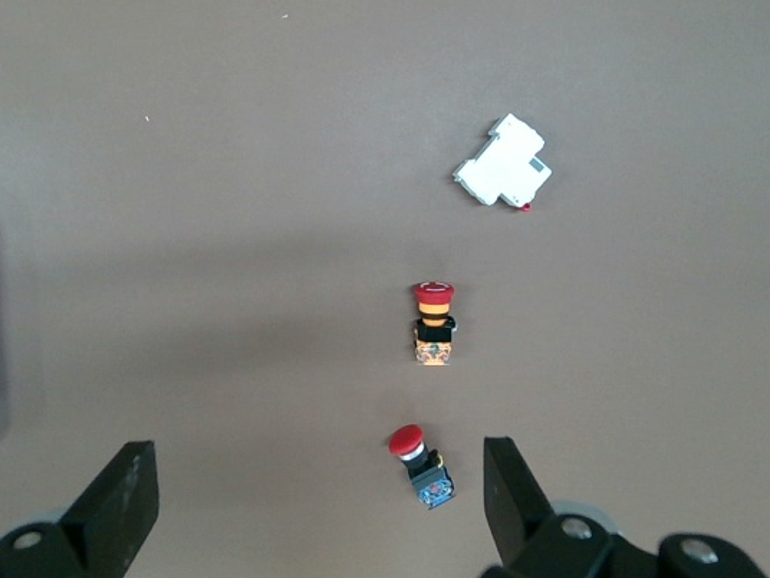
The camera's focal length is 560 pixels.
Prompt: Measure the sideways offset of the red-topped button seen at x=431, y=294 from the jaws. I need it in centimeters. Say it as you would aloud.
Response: Right: nine centimetres

